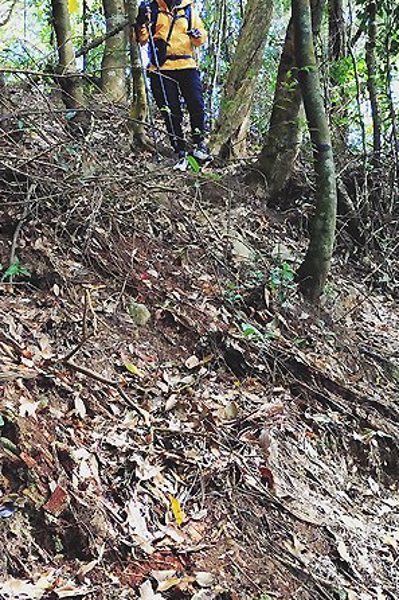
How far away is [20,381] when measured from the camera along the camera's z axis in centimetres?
323

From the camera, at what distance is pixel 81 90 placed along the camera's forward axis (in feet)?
19.9

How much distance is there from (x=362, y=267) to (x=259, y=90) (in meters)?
4.18

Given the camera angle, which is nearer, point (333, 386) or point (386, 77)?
point (333, 386)

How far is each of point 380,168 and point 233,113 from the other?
1.99 metres

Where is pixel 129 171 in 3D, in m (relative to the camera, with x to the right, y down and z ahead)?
(-0.61, -1.11, 5.55)

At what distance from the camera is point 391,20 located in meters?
8.64

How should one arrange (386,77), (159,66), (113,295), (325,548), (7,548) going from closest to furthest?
1. (7,548)
2. (325,548)
3. (113,295)
4. (159,66)
5. (386,77)

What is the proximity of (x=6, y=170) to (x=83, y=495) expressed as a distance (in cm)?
262

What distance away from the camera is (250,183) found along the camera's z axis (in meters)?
7.00

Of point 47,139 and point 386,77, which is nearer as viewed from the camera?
point 47,139

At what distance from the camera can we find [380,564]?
371 centimetres

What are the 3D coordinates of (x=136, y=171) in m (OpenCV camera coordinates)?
(-0.56, -1.13, 5.64)

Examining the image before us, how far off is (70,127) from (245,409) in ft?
9.64

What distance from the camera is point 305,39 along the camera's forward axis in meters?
5.07

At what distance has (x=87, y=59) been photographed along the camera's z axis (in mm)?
9976

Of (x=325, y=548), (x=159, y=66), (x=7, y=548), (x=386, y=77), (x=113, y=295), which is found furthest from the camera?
(x=386, y=77)

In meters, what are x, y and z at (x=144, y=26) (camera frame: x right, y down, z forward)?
(-0.52, -2.60, 6.02)

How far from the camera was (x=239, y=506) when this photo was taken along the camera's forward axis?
3.48 metres

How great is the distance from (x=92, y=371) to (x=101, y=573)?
1.21 meters

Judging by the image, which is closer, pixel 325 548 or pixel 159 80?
pixel 325 548

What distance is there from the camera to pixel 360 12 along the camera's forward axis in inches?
351

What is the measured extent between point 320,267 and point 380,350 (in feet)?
3.16
